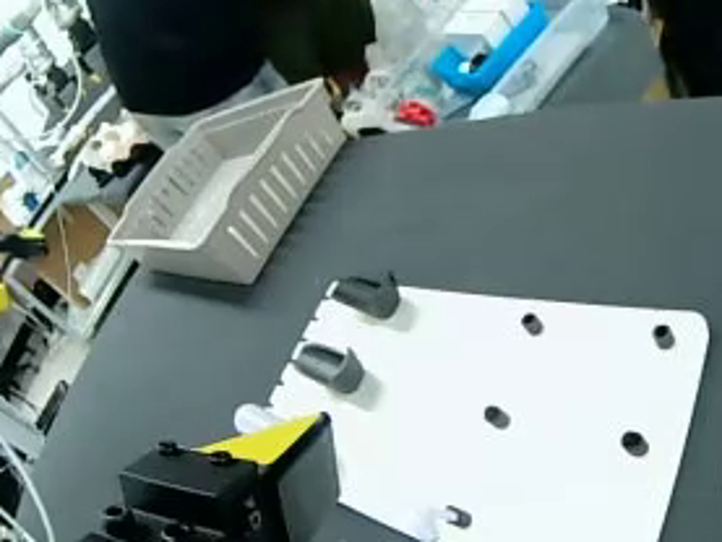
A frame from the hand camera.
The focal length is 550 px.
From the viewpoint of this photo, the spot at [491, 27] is 70.8 centimeters away.
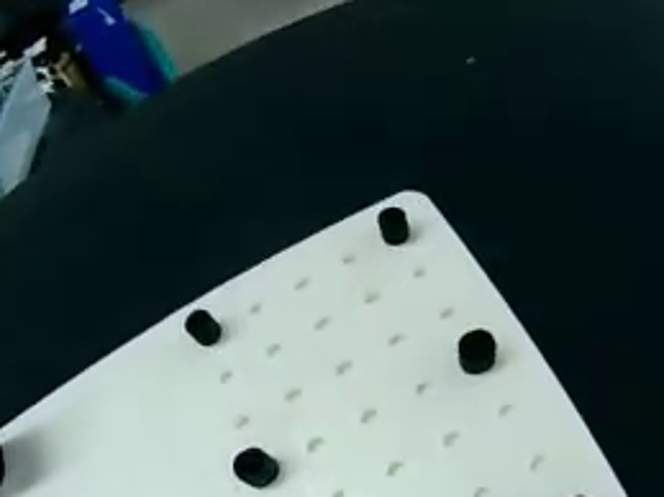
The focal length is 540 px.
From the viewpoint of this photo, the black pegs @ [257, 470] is 15.6 centimeters away.
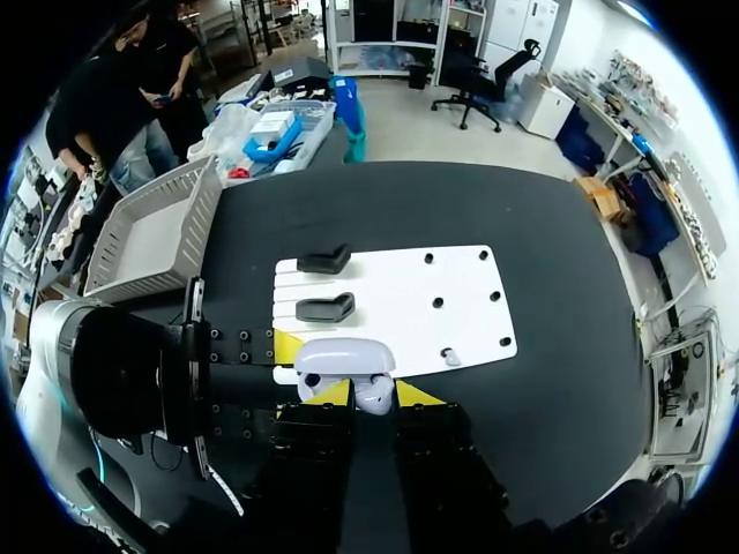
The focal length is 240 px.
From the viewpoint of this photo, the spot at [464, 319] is 28.2 centimeters away.
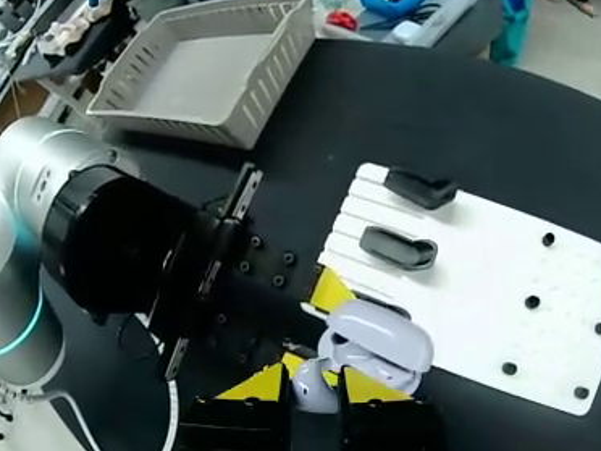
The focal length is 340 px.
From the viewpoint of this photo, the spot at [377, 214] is 32.0 centimeters away.
